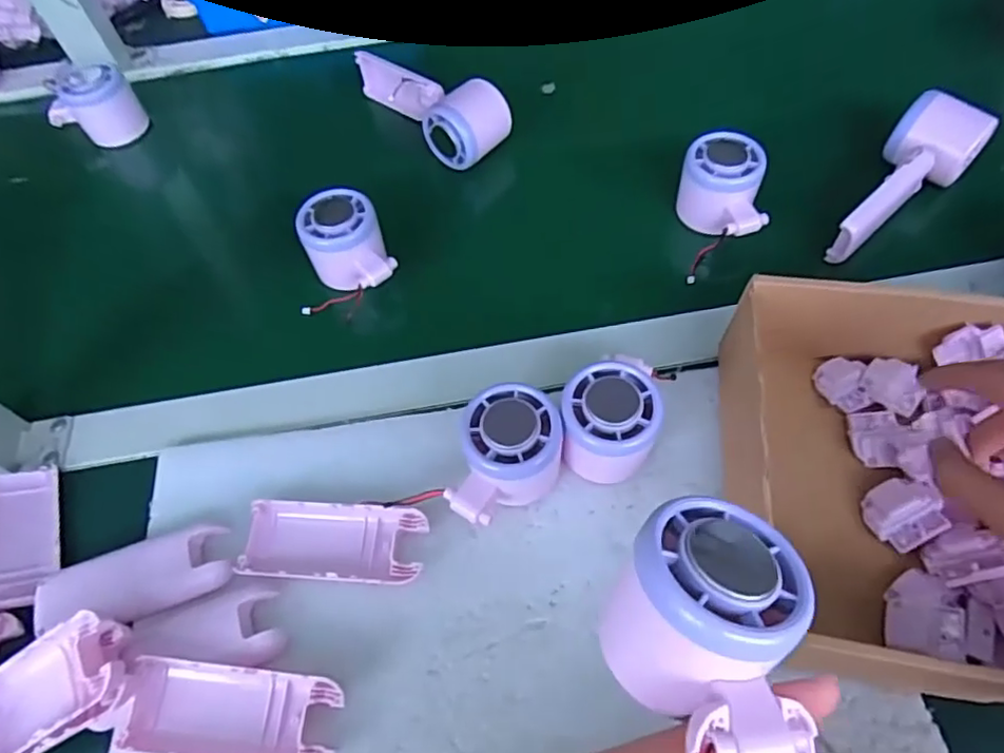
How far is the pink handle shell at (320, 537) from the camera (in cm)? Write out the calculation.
Opposite edges: (238, 556), (422, 569)
Physical size ≈ 10.5 cm
Size in pixels = √((422 - 238)² + (569 - 556)²) = 184 px
Focal length ≈ 650 px
Distance = focal length · physical size / size in pixels = 650 · 10.5 / 184 = 37.1 cm
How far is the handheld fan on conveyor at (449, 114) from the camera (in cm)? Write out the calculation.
Opposite edges: (356, 51), (480, 161)
Physical size ≈ 14.5 cm
Size in pixels = √((480 - 356)² + (161 - 51)²) = 166 px
Distance = focal length · physical size / size in pixels = 650 · 14.5 / 166 = 56.8 cm
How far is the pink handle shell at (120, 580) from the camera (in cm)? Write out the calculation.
Opposite edges: (34, 632), (229, 563)
Physical size ≈ 11.5 cm
Size in pixels = √((229 - 34)² + (632 - 563)²) = 207 px
Distance = focal length · physical size / size in pixels = 650 · 11.5 / 207 = 36.1 cm
